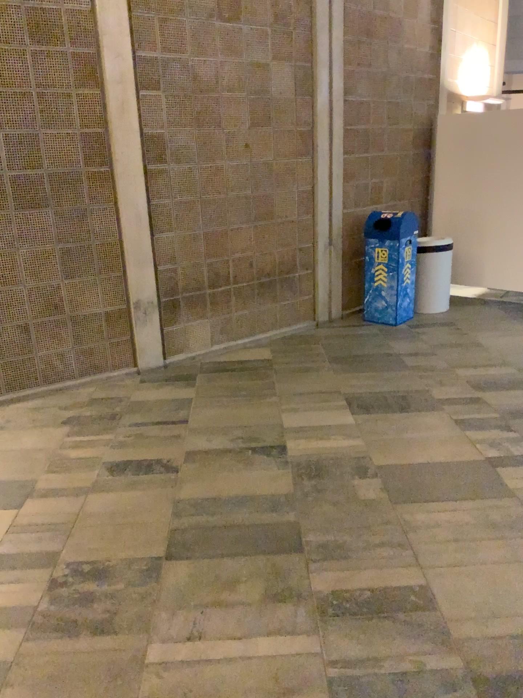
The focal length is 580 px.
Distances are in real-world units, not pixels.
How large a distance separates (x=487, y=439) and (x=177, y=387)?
216 centimetres

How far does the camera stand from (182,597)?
223cm

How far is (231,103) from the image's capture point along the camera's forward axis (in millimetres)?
4613

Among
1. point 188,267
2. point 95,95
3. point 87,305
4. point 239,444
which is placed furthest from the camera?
point 188,267

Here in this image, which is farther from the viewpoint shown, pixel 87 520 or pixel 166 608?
pixel 87 520

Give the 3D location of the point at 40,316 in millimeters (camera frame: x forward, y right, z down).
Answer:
(4133, -1571, -179)

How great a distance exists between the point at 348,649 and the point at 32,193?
336 centimetres

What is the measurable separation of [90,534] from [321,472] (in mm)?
1203

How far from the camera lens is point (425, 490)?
284 cm

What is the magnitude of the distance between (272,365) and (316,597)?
2536mm

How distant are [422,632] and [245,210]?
366 cm

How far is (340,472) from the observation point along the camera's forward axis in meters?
3.06

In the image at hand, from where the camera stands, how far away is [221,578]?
232 cm

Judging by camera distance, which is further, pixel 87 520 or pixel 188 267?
pixel 188 267

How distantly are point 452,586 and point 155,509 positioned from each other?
1.38m

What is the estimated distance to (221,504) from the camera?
2.83m

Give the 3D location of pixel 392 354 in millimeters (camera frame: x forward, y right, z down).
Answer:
(4707, 1075, 107)

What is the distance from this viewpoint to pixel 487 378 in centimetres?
414

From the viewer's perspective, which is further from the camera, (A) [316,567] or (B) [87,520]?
(B) [87,520]

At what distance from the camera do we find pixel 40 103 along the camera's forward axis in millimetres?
3799

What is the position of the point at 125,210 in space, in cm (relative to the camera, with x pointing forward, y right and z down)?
(426, -100, -97)

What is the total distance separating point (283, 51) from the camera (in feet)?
15.8

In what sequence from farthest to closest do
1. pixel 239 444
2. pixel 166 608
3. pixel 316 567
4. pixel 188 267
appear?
pixel 188 267 → pixel 239 444 → pixel 316 567 → pixel 166 608
